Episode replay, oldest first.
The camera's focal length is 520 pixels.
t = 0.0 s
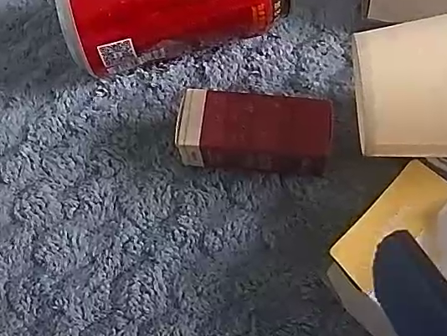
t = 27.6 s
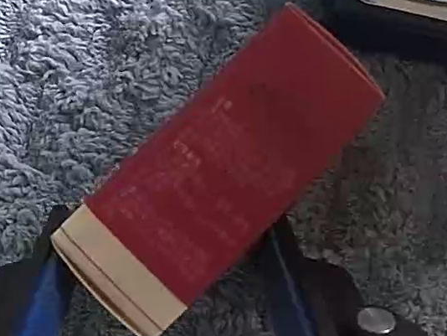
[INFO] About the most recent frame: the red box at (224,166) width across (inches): 1.1
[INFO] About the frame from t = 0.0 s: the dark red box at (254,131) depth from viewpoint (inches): 8.8
